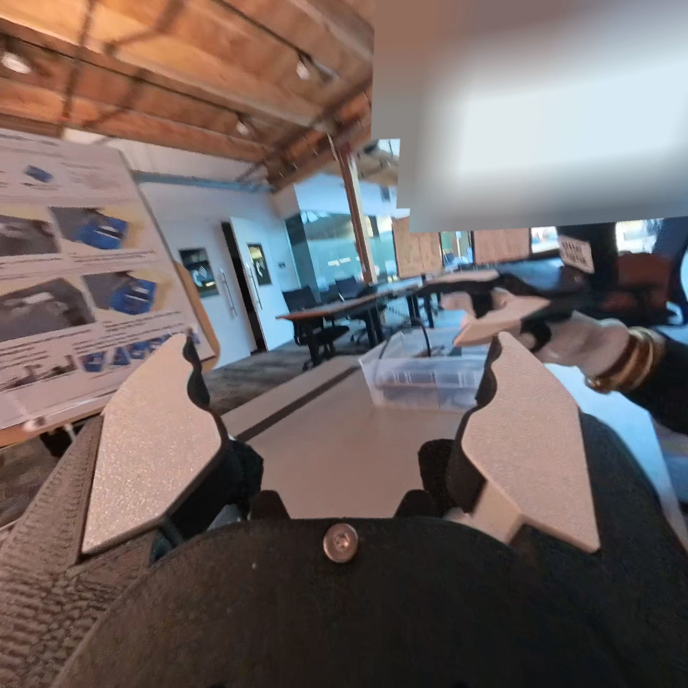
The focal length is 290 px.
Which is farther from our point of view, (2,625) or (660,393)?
(660,393)

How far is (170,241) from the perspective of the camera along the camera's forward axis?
4.40 metres

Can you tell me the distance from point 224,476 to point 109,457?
2.7 cm

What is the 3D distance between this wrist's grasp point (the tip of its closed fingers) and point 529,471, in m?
0.10

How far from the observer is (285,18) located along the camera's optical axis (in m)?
2.77

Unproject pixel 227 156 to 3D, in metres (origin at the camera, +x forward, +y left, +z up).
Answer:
(4.481, 1.816, 2.907)

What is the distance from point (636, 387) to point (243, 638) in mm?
366

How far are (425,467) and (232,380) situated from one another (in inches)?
155.61

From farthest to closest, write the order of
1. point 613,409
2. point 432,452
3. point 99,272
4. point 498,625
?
point 99,272 → point 613,409 → point 432,452 → point 498,625

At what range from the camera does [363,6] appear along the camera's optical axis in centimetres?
282.5

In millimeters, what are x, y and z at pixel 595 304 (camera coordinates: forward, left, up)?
(283, -246, 39)

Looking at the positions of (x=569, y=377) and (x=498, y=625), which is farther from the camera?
(x=569, y=377)

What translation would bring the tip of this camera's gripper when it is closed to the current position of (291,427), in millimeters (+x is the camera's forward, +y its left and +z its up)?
(430, 104, -175)

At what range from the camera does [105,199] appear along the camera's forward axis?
0.51 metres

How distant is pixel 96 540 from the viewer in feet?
0.17

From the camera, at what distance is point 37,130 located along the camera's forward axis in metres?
3.45

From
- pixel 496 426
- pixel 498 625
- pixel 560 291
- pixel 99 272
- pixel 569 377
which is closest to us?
pixel 498 625

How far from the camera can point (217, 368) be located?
4.91 meters

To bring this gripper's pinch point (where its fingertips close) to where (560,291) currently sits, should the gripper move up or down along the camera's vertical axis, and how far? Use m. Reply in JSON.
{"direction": "up", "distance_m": 0.037}

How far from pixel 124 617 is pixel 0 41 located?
4.43 m

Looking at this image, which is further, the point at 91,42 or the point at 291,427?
the point at 91,42

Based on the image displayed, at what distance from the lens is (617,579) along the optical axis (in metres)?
0.05

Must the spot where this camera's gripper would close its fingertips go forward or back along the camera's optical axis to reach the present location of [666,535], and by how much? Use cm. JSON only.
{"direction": "back", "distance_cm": 9.0}

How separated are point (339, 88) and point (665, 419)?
5147 millimetres

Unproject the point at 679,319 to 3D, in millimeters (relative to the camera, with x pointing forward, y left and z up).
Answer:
(1534, -1784, 132)

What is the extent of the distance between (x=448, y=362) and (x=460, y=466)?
417 millimetres

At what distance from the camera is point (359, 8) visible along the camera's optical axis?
2.84 metres
